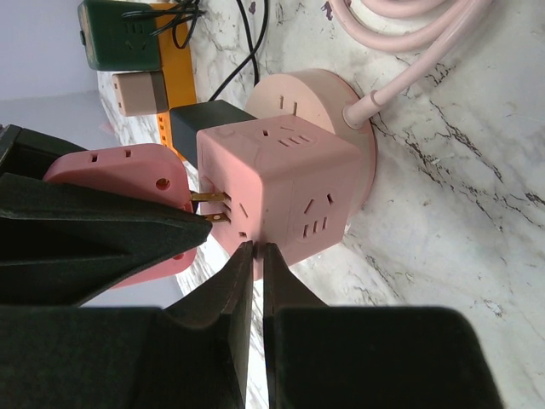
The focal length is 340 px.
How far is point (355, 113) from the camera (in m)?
0.17
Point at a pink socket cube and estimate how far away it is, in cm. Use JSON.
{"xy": [281, 179], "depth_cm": 13.4}
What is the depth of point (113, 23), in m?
0.29
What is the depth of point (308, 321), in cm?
3.3
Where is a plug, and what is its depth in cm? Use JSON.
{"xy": [119, 179], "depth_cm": 13.2}
